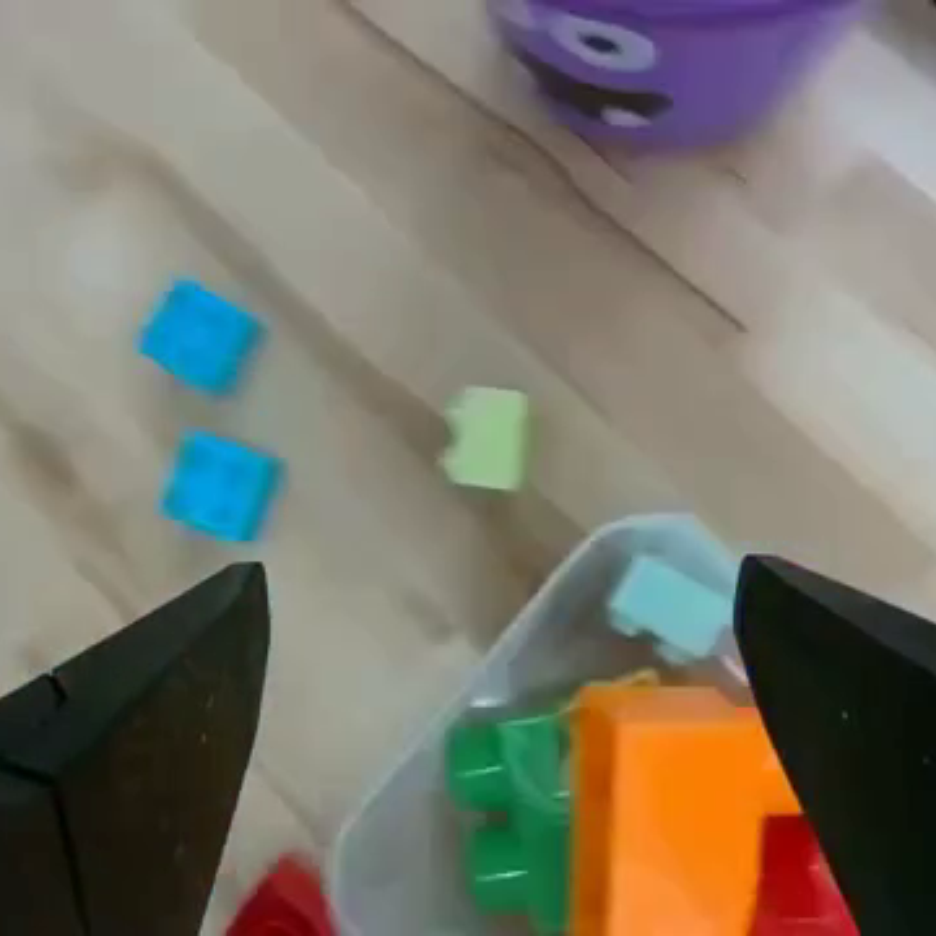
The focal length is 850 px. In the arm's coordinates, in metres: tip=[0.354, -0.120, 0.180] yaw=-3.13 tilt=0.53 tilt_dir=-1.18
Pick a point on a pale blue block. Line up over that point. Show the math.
Pale blue block: pixel (661, 607)
Where the gripper would land: (588, 591)
Gap right in the picture ≈ 0.023 m
Gap up in the picture ≈ -0.003 m
Picture right, in the arm's axes = (cos(yaw), sin(yaw)) = (cos(-3.13), sin(-3.13)) = (-1.000, -0.012)
Picture up, in the arm's axes = (-sin(yaw), cos(yaw)) = (0.012, -1.000)
Move = gap right * picture right + gap up * picture up = 0.023 * (-1.000, -0.012) + (-0.003) * (0.012, -1.000) = (-0.023, 0.003) m
New position = tip + move = (0.354, -0.120) + (-0.023, 0.003) = (0.331, -0.117) m
Length of the move = sqrt((-0.023)^2 + 0.003^2) = 0.023 m
Lined up before the move (within 0.02 m)? 0.023 >= 0.02, so no
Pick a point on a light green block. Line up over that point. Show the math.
Light green block: pixel (482, 464)
Where the gripper would land: (588, 591)
Gap right in the picture ≈ -0.032 m
Gap up in the picture ≈ 0.041 m
Picture right, in the arm's axes = (cos(yaw), sin(yaw)) = (cos(-3.13), sin(-3.13)) = (-1.000, -0.012)
Picture up, in the arm's axes = (-sin(yaw), cos(yaw)) = (0.012, -1.000)
Move = gap right * picture right + gap up * picture up = -0.032 * (-1.000, -0.012) + 0.041 * (0.012, -1.000) = (0.032, -0.041) m
New position = tip + move = (0.354, -0.120) + (0.032, -0.041) = (0.386, -0.161) m
Length of the move = sqrt(0.032^2 + (-0.041)^2) = 0.052 m
Lined up before the move (within 0.02 m)? 0.052 >= 0.02, so no
